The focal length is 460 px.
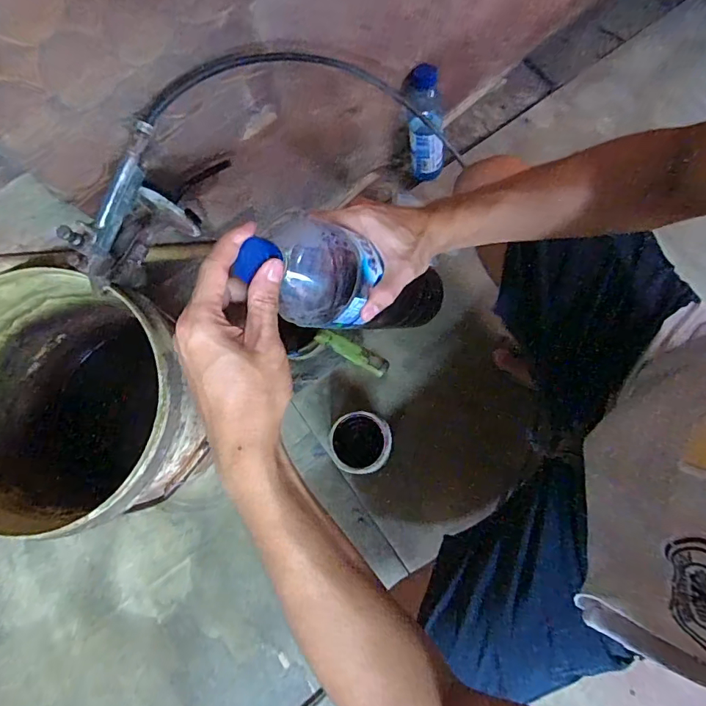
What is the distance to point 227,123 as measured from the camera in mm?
610

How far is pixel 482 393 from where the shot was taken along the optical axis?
840mm

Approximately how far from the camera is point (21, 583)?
844 mm

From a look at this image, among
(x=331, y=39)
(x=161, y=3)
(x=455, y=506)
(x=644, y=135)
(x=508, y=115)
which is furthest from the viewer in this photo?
(x=508, y=115)

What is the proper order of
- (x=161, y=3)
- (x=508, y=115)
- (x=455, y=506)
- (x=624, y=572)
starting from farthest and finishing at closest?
(x=508, y=115) > (x=455, y=506) > (x=161, y=3) > (x=624, y=572)

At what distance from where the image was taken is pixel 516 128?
969 mm

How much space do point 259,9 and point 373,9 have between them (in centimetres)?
18.6

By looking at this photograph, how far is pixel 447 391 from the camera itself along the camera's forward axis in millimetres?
845

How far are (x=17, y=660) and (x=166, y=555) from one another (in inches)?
12.16

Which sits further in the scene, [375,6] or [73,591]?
[73,591]

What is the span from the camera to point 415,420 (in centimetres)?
85.3

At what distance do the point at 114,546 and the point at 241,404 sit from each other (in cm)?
76.0

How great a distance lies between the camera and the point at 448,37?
2.568ft

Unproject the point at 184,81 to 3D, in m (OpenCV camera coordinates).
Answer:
(-0.196, -0.316, 0.529)

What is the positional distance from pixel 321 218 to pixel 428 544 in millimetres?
641

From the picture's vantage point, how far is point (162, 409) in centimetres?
50.9

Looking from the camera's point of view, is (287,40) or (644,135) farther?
(287,40)

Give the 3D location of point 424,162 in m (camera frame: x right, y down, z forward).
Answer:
(0.144, -0.382, 0.914)

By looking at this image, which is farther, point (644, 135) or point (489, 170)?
point (489, 170)

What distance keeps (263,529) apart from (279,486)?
2.7 centimetres

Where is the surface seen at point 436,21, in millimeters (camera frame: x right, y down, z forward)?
(133, -529, 727)

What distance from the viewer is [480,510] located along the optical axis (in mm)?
822

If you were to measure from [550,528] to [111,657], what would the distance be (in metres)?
0.756
